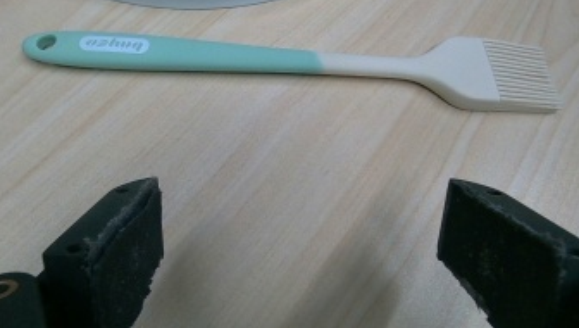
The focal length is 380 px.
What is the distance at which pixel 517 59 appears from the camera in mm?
156

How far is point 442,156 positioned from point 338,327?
0.235ft

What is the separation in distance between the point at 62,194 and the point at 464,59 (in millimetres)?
153

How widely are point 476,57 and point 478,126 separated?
0.092 feet

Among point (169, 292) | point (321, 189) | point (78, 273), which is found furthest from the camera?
point (321, 189)

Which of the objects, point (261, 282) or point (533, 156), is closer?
point (261, 282)

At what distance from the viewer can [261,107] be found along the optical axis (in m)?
0.138

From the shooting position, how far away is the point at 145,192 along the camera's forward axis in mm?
80

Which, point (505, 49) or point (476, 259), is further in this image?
point (505, 49)

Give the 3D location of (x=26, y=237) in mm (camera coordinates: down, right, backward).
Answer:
(22, -79, -107)

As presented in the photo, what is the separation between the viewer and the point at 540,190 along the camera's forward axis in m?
0.138

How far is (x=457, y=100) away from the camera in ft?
0.481

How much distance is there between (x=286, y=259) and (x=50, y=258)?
0.070 meters

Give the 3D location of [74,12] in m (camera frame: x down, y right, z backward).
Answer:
(-0.060, -0.086, -0.146)

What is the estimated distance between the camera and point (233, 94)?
0.456 ft

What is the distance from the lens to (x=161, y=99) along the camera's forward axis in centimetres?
13.4

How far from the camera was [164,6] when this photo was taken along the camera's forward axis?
0.498 feet

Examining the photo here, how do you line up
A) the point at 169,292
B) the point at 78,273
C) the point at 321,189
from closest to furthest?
1. the point at 78,273
2. the point at 169,292
3. the point at 321,189

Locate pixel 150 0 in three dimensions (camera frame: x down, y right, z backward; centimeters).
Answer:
(-6.6, -5.6, -15.0)

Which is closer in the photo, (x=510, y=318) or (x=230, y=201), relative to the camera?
(x=510, y=318)

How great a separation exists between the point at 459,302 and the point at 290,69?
3.82 inches

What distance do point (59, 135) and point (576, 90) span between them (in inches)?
7.95

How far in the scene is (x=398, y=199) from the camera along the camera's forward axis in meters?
0.129
